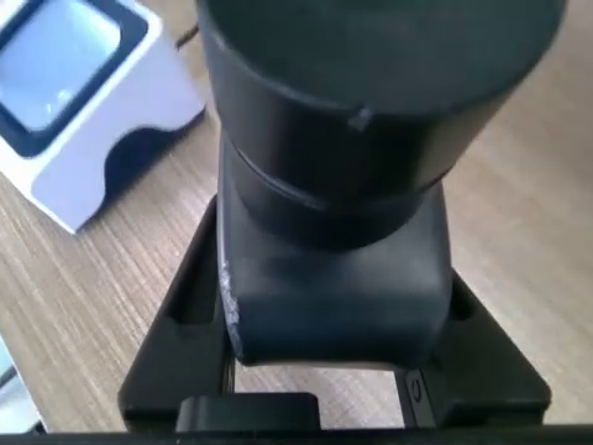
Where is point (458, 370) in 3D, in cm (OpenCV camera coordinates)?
(3.0, 2.7, 7.7)

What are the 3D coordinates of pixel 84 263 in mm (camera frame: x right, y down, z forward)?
(-117, 23, 215)

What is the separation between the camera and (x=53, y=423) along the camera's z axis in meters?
0.19

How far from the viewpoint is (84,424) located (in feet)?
0.61

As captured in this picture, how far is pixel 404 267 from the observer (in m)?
0.07

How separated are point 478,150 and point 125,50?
18.5 centimetres

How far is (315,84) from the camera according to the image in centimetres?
3.9

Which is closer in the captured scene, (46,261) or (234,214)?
(234,214)

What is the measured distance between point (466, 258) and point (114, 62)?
7.52 inches

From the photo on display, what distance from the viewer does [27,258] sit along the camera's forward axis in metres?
0.22

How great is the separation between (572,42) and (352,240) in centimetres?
25.6

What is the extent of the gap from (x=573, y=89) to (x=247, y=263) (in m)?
0.24

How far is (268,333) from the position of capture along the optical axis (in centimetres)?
6.8

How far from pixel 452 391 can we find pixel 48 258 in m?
0.22

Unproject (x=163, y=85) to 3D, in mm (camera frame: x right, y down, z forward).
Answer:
(-67, -69, 198)

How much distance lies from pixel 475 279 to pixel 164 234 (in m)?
0.16

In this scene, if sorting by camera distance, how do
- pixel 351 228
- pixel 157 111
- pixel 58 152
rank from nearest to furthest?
pixel 351 228, pixel 58 152, pixel 157 111

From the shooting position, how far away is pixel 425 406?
0.08 metres

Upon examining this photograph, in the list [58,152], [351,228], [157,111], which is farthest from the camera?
[157,111]

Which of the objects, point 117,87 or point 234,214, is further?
point 117,87

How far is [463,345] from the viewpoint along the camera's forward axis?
8.1cm

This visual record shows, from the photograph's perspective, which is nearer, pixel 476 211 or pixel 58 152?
pixel 58 152

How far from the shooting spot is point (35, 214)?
0.753 feet
